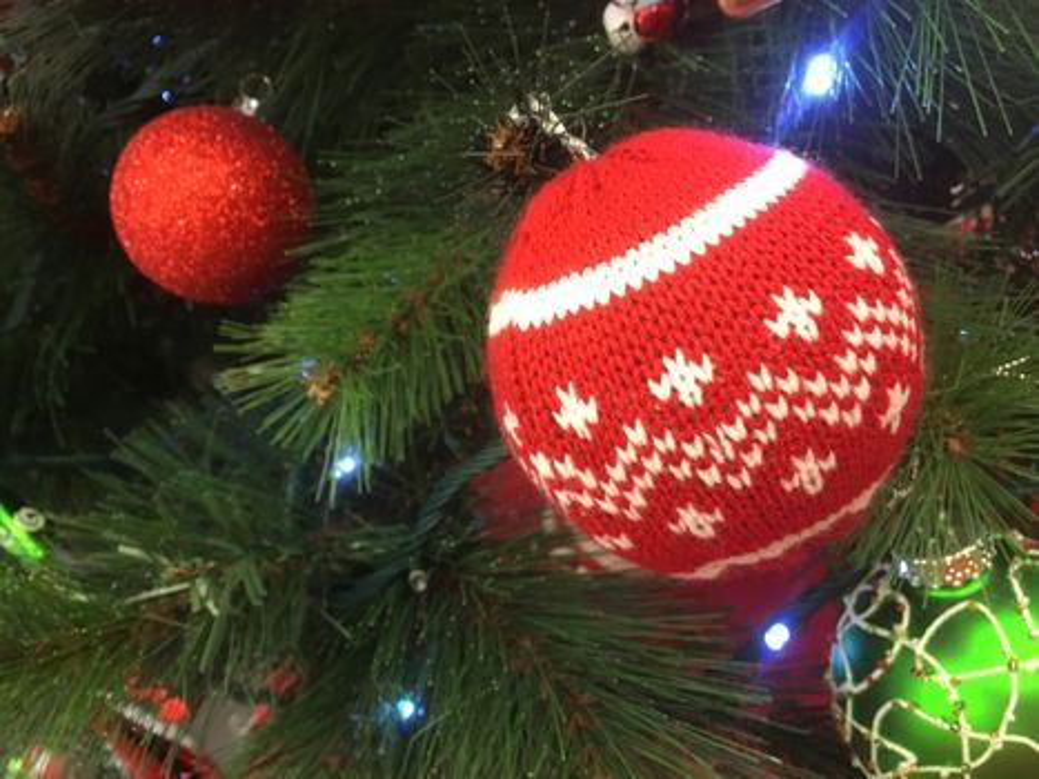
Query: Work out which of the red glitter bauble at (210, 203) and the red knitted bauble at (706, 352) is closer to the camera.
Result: The red knitted bauble
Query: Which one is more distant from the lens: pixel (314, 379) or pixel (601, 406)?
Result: Pixel (314, 379)
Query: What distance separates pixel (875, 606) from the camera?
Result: 43.4 centimetres
